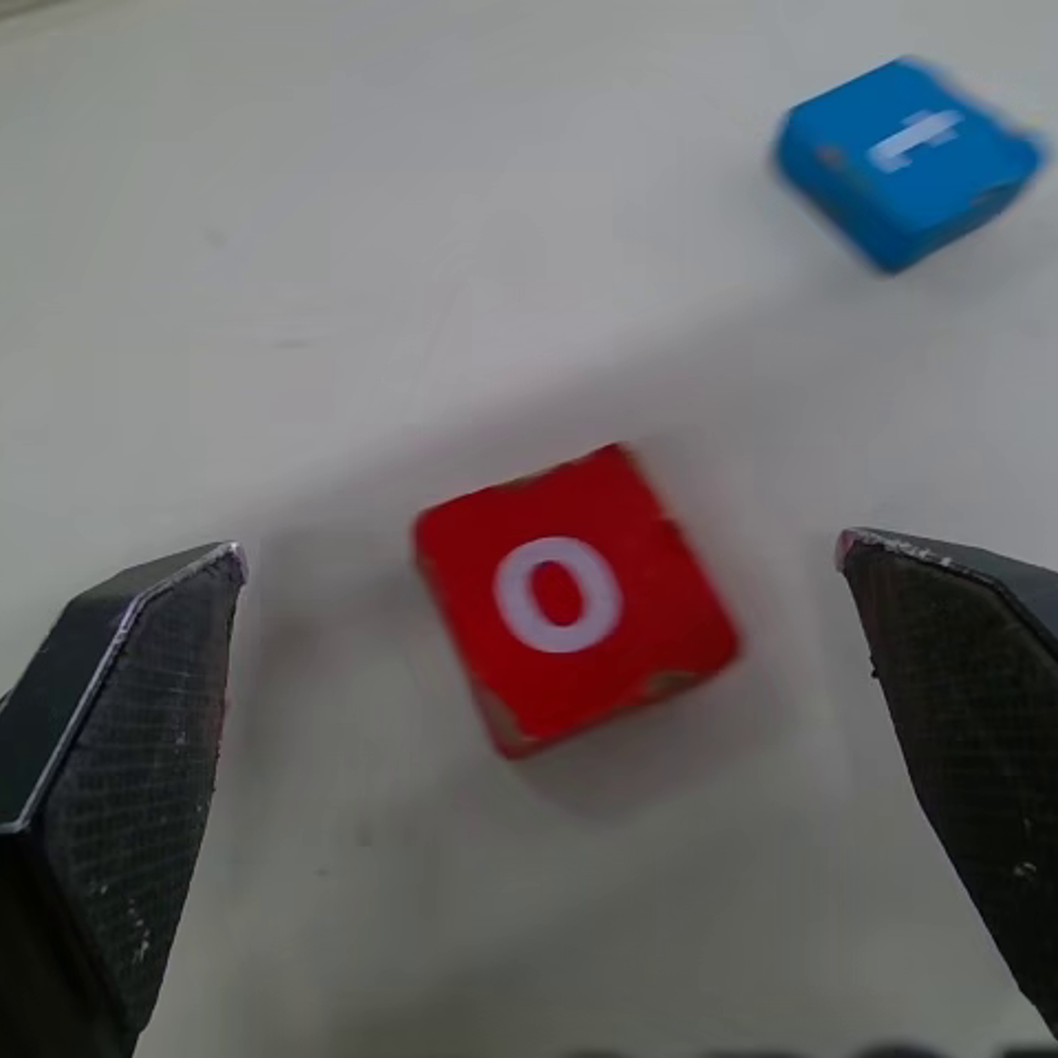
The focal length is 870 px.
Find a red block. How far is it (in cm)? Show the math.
Pixel: (576, 600)
Edge pixels: (454, 643), (687, 543)
Size in pixels = sqrt((687 - 454)^2 + (643 - 543)^2) = 254 px
True size: about 3.0 cm
Distance from the camera = focal length * true size / size in pixels = 870 * 3.0 / 254 = 10.3 cm
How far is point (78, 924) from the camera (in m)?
0.060
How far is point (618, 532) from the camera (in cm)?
10.3
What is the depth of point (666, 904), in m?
0.094
